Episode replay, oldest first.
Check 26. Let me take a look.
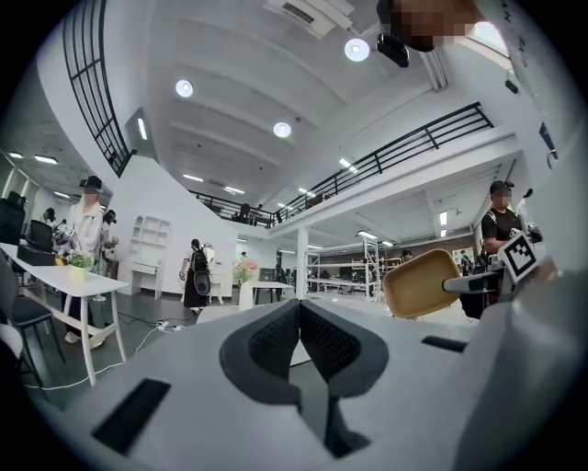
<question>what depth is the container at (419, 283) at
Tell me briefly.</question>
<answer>The camera is 0.25 m from the container at (419, 283).</answer>
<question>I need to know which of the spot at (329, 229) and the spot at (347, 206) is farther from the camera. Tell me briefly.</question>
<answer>Looks like the spot at (329, 229).</answer>
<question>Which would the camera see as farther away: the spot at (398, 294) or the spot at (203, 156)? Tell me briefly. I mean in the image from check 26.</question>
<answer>The spot at (203, 156) is deeper.</answer>
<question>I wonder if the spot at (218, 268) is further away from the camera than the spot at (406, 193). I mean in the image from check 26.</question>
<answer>Yes</answer>
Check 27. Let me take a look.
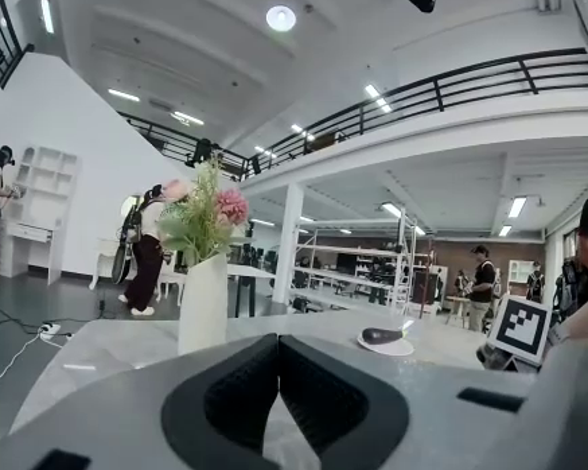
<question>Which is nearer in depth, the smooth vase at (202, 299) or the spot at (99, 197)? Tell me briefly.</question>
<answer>It looks like the smooth vase at (202, 299) is nearer.</answer>
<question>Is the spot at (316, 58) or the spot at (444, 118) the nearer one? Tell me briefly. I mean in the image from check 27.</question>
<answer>Closer: the spot at (444, 118)</answer>
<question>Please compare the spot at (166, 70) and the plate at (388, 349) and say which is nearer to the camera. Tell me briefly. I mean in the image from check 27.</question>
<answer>Should be the plate at (388, 349).</answer>
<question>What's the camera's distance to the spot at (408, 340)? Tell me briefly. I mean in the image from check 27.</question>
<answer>Depth: 0.56 m.</answer>
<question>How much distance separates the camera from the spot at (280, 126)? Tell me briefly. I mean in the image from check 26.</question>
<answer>Depth: 3.42 m.</answer>
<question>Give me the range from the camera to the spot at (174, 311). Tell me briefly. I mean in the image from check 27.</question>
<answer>Looks like 2.17 m.</answer>
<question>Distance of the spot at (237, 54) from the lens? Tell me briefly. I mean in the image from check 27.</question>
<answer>Roughly 4.28 m.</answer>
